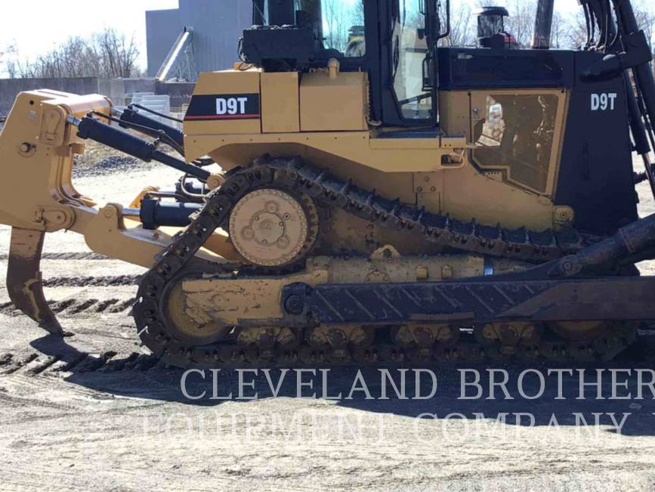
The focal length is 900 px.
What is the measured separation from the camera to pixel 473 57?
7.01 m

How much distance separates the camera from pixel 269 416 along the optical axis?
6015mm

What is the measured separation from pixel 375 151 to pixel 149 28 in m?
54.6

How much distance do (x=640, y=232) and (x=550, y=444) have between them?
1936mm

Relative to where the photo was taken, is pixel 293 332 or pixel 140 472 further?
pixel 293 332

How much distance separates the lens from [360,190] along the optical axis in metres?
6.88

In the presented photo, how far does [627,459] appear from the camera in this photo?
16.4ft

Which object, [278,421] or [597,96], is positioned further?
[597,96]

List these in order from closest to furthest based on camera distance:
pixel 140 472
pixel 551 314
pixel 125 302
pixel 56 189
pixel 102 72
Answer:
pixel 140 472 → pixel 551 314 → pixel 56 189 → pixel 125 302 → pixel 102 72

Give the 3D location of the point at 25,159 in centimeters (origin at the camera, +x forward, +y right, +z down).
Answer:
(775, -250, -73)

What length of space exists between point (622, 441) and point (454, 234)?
2065mm

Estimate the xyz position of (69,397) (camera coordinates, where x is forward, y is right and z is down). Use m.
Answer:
(6.68, -1.82, 1.07)

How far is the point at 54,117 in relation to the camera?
7.74m

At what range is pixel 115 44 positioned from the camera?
237 ft

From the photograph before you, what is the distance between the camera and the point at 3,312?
30.3ft

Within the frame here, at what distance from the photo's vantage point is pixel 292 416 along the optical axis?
5992 millimetres

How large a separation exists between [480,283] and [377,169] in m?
1.18

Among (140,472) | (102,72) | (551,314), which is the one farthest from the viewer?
(102,72)

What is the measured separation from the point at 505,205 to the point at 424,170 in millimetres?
880

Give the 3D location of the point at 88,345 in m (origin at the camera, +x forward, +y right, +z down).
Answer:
(8.00, -2.03, 0.84)

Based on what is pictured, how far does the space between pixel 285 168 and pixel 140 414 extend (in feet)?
6.49

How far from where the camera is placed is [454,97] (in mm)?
7062

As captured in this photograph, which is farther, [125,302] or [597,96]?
[125,302]
